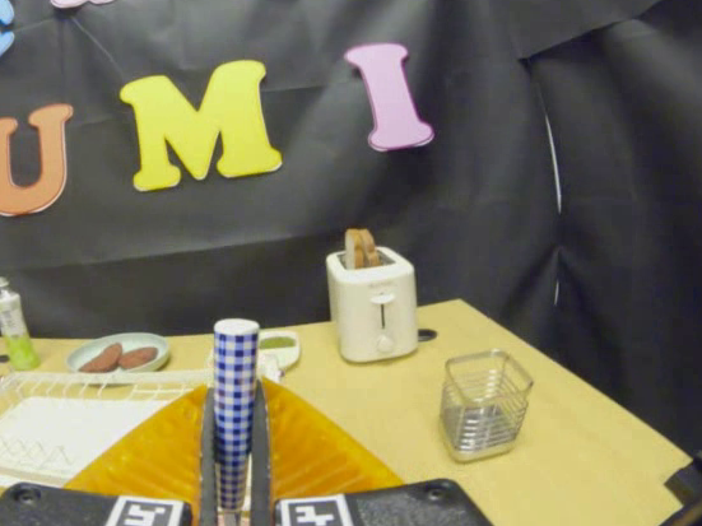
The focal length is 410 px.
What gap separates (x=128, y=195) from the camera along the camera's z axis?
0.795 meters

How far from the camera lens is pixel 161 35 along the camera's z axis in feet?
2.453

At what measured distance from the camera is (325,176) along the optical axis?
0.876 meters

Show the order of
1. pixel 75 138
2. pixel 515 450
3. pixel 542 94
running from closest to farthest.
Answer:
1. pixel 515 450
2. pixel 75 138
3. pixel 542 94

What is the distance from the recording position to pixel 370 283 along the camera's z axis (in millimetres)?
605

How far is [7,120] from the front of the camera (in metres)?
0.676

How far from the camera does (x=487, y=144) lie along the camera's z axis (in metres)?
0.949

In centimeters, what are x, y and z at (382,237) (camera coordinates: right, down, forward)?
(7.4, -6.5, 94.0)

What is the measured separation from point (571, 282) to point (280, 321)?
2.475 feet

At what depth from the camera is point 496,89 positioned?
0.930 meters

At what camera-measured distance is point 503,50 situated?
35.94 inches

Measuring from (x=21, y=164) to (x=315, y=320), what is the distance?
828 mm

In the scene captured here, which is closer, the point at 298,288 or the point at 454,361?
the point at 454,361

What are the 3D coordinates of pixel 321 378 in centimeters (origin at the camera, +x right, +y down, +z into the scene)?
(-3.6, 20.0, 59.9)

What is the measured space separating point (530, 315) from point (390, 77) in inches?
30.54

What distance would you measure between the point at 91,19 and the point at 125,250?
691mm

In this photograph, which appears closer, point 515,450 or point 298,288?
point 515,450
